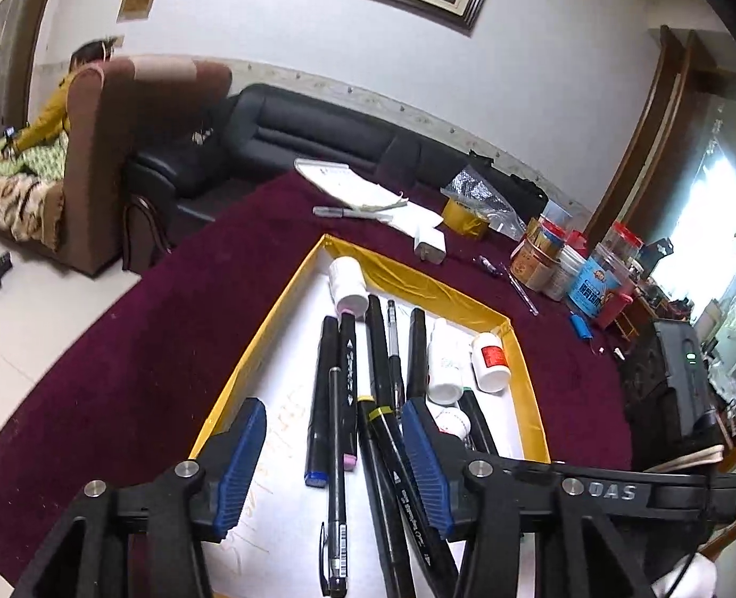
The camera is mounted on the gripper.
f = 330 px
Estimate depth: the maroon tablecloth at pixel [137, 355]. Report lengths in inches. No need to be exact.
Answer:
Approximately 7 in.
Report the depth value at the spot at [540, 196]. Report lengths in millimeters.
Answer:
1630 mm from the camera.
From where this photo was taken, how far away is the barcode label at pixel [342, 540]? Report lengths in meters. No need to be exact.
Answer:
Maybe 0.13 m.
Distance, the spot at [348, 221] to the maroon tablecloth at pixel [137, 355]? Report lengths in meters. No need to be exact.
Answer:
Around 0.36 m.
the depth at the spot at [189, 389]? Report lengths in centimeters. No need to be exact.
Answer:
Around 17 cm.
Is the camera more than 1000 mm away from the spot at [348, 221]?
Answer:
No.
